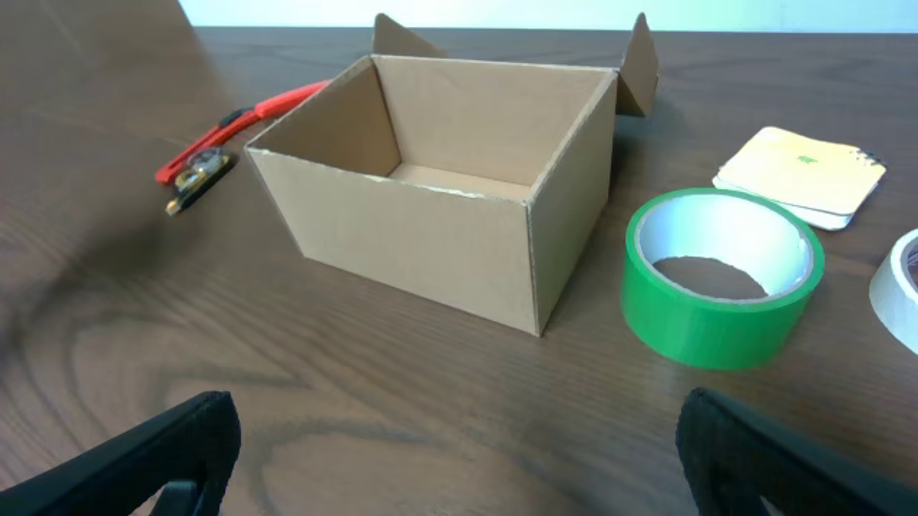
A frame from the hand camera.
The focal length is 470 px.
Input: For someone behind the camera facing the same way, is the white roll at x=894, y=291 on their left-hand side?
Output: No
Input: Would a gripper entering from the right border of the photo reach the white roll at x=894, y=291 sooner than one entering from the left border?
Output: Yes
